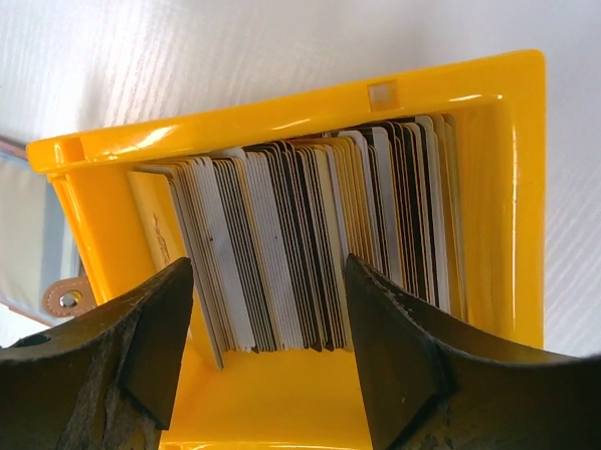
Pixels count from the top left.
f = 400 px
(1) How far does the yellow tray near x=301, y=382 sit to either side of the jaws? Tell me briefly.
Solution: For the yellow tray: 1.3 centimeters right.
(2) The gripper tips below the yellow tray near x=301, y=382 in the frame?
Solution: No.
